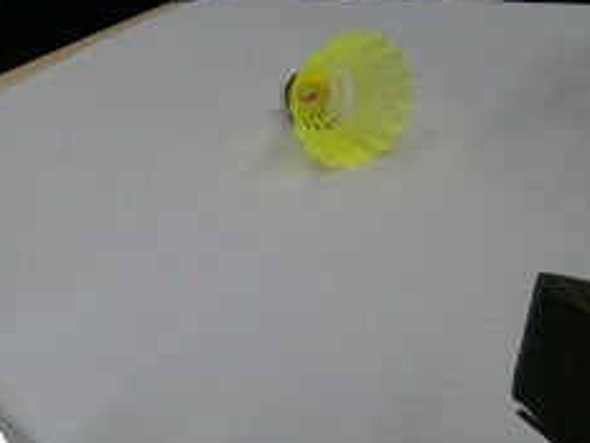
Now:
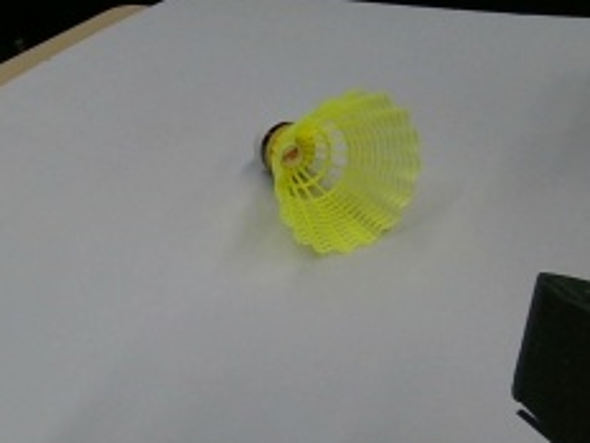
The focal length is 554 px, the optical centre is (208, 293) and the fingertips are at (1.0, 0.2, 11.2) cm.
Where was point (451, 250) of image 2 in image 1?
[437, 168]
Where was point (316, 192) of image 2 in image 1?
[329, 126]
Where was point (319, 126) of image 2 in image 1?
[332, 70]
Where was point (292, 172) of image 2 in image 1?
[310, 112]
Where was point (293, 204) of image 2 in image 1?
[309, 134]
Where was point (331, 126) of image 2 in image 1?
[343, 70]
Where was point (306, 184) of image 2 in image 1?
[321, 120]
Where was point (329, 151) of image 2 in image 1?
[341, 93]
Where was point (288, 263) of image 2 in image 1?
[301, 175]
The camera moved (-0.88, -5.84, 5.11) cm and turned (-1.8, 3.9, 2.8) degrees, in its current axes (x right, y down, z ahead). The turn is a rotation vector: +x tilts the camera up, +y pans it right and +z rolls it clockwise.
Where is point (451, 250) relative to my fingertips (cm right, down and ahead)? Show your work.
Same point in image 1: (437, 168)
Lens distortion: small
Without the rotation = (437, 168) rotated by (1.8, -3.9, -2.8) degrees = (389, 143)
Disparity in y = 143 - 250 = -107 px
Pixels from centre = 143 - 293 = -150 px
Depth = (focal length * move down - pixels from centre * move ahead) / disparity = (554 * (-5.84) - (-150) * 5.11) / (-107) = (-3235.36 - (-766.5)) / (-107) = -2468.86 / (-107) = 23.1 cm
Right of the camera = (x - centre x) * depth / focal length = (451 - 208) * 23.1 / 554 = 10.1 cm
Down from the camera = (y - centre y) * depth / focal length = (250 - 293) * 23.1 / 554 = -1.8 cm
From the fingertips = (right, down, depth) - fingertips = (10.1, -1.8, 23.1) - (1.0, 0.2, 11.2) = (9.1, -2.0, 11.9) cm
Between the fingers? no
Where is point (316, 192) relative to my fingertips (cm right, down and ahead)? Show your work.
Same point in image 1: (329, 126)
Lens distortion: small
Without the rotation = (329, 126) rotated by (1.8, -3.9, -2.8) degrees = (282, 104)
Disparity in y = 104 - 192 = -88 px
Pixels from centre = 104 - 293 = -189 px
Depth = (focal length * move down - pixels from centre * move ahead) / disparity = (554 * (-5.84) - (-189) * 5.11) / (-88) = (-3235.36 - (-965.79)) / (-88) = -2269.57 / (-88) = 25.8 cm
Right of the camera = (x - centre x) * depth / focal length = (316 - 208) * 25.8 / 554 = 5.0 cm
Down from the camera = (y - centre y) * depth / focal length = (192 - 293) * 25.8 / 554 = -4.7 cm
From the fingertips = (right, down, depth) - fingertips = (5.0, -4.7, 25.8) - (1.0, 0.2, 11.2) = (4.0, -4.9, 14.6) cm
Between the fingers? no
